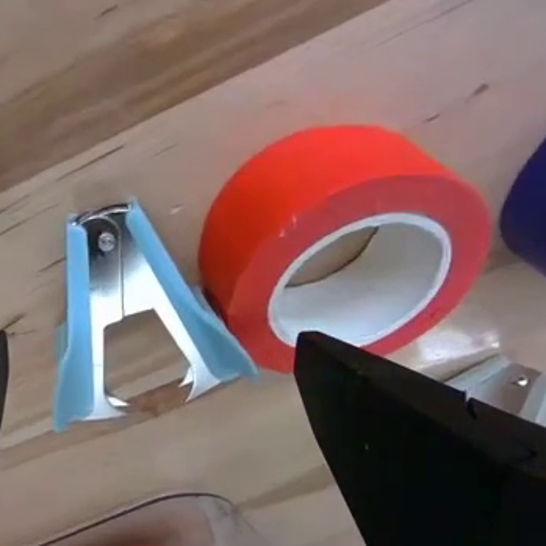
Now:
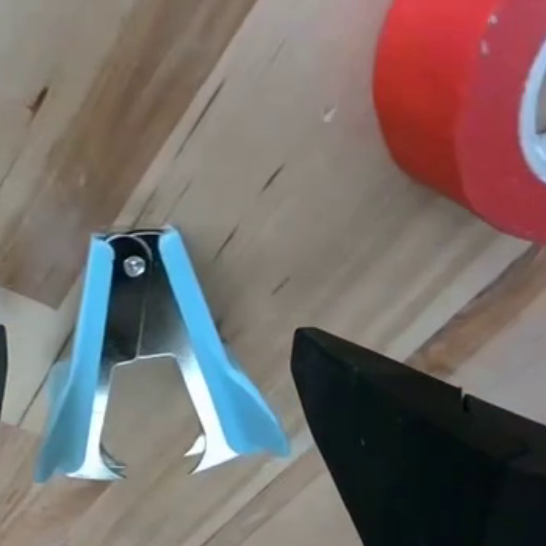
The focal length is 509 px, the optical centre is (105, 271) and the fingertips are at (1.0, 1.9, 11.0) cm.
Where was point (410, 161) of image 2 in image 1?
[207, 271]
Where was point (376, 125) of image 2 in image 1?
[199, 234]
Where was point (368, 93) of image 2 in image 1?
[207, 209]
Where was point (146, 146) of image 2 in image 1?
[44, 158]
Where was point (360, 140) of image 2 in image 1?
[185, 237]
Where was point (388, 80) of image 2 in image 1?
[222, 211]
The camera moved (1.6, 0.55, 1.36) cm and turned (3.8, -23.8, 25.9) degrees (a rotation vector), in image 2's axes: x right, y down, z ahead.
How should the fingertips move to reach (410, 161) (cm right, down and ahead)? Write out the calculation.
Same point in image 1: (207, 271)
Lens distortion: small, but the shift is too small to rely on once the turn is undone
Depth ≈ 9.6 cm
Right of the camera = (x - centre x) × depth / focal length = (410 - 105) × 9.6 / 509 = 5.8 cm
Down from the camera = (y - centre y) × depth / focal length = (161 - 271) × 9.6 / 509 = -2.1 cm
Offset = (right, down, depth) - fingertips = (5.8, -2.1, 9.6) - (1.0, 1.9, 11.0) = (4.8, -4.0, -1.4) cm
Is that point where the fingertips would close? no
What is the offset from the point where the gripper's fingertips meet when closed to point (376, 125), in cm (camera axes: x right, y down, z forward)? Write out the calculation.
Same point in image 1: (199, 234)
Lens distortion: too large to triangulate
Depth ≈ 10.2 cm
Right of the camera = (x - centre x) × depth / focal length = (376 - 105) × 10.2 / 509 = 5.4 cm
Down from the camera = (y - centre y) × depth / focal length = (125 - 271) × 10.2 / 509 = -2.9 cm
Offset = (right, down, depth) - fingertips = (5.4, -2.9, 10.2) - (1.0, 1.9, 11.0) = (4.4, -4.8, -0.8) cm
Is that point where the fingertips would close? no
